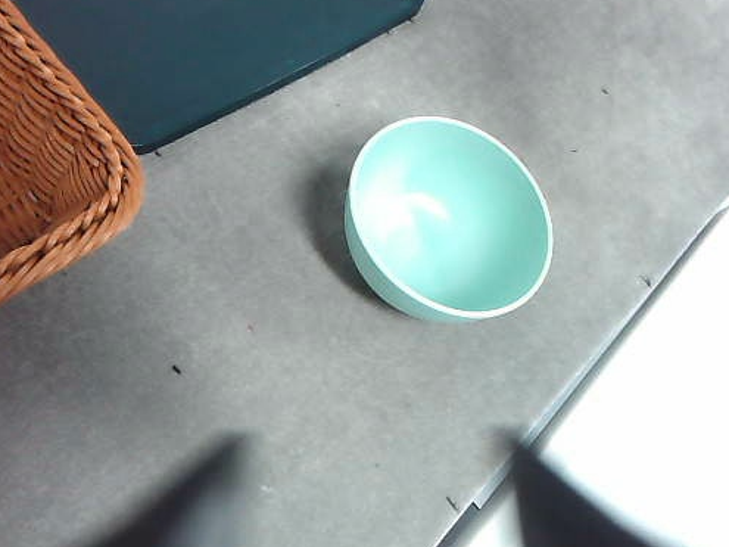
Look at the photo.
Can I get the width of the teal bowl, in mm? Digits only.
117
From this vantage point, how far off is the teal bowl, in mm? Digits only.
419
